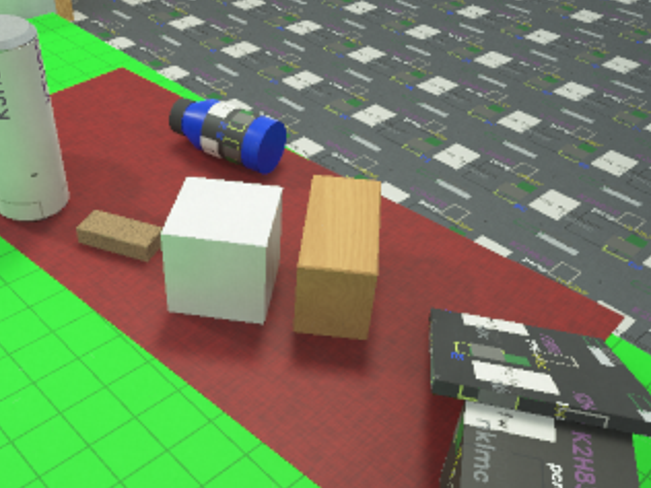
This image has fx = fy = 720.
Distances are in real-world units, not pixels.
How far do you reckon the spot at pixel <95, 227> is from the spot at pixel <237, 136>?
13.6 centimetres

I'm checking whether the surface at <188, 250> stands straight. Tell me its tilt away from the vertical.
0°

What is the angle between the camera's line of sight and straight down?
53°

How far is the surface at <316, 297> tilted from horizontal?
90°

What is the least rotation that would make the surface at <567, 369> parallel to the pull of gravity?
62°

